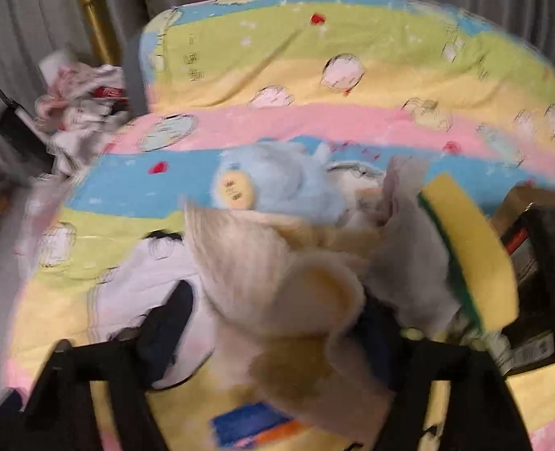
The light blue plush at (283,186) from the blue-and-orange packet at (255,425), distance?
A) 28.8 centimetres
B) 15.7 centimetres
Answer:
B)
From where this photo was taken, how far away is the blue-and-orange packet at (255,425)?
A) 5.1 centimetres
B) 10.4 centimetres
Answer:
B)
Estimate the distance between the camera and the yellow-green sponge at (470,255).
A) 9.0 centimetres
B) 3.0 centimetres
C) 5.2 centimetres
D) 1.8 centimetres
Answer:
A)
Can you tell how much farther the camera is from the point at (112,325) than from the point at (404,341)?
A) 24.4 centimetres
B) 11.9 centimetres
Answer:
B)
